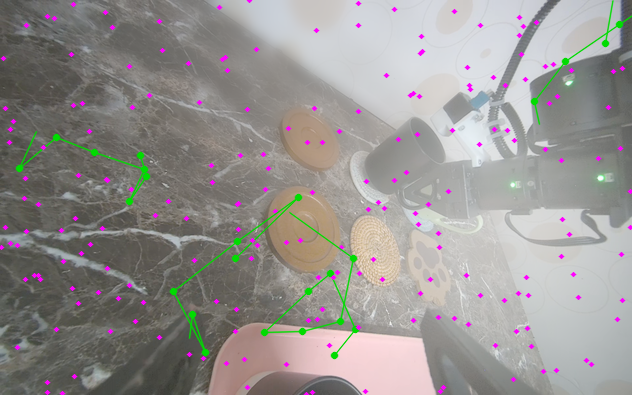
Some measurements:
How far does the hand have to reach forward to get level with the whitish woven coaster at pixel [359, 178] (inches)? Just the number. 11.9
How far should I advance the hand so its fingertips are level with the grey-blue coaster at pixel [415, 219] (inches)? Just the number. 12.4
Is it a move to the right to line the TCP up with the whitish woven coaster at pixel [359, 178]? Yes.
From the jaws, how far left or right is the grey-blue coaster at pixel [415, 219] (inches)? right: 8.3
